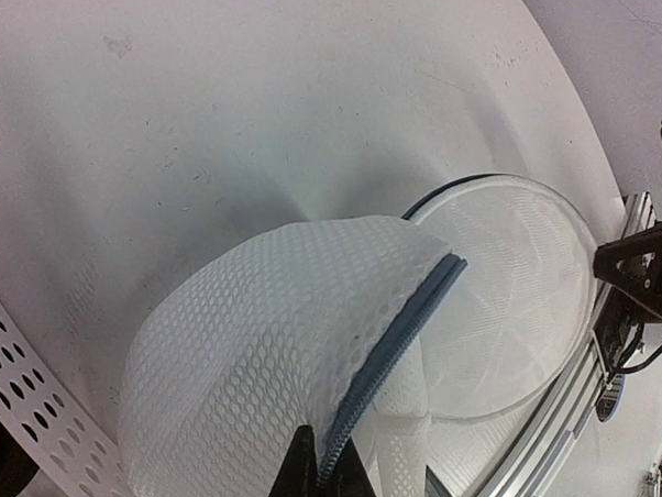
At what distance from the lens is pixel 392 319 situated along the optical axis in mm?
83

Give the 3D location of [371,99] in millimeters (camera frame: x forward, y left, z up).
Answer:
(250, -28, 105)

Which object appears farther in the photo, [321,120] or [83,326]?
[321,120]

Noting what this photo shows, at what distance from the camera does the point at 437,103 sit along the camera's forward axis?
0.279 m

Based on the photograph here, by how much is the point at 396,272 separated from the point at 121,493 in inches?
5.63

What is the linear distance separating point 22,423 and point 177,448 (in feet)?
0.189

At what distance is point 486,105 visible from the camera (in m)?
0.307

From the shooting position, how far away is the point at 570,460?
319 mm

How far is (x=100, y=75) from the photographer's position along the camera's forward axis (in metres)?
0.174

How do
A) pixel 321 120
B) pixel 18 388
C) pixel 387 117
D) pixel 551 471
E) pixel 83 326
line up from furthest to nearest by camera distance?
pixel 551 471, pixel 387 117, pixel 321 120, pixel 83 326, pixel 18 388

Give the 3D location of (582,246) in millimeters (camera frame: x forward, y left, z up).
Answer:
(194, -153, 1)

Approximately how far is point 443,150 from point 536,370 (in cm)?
17.3

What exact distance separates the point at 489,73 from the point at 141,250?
33.7cm

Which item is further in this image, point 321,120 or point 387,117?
point 387,117

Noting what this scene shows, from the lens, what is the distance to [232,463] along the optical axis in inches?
4.04

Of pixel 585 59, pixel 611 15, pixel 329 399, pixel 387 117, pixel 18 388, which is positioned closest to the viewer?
pixel 329 399

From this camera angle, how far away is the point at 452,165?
27.8 cm

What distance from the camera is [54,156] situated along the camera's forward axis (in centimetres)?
16.1

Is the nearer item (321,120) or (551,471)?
(321,120)

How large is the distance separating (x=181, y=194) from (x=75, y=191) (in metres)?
0.060

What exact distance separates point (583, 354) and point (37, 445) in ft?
1.458

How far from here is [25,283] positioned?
149mm

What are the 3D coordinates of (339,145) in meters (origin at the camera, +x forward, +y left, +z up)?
(0.235, -0.005, 0.066)
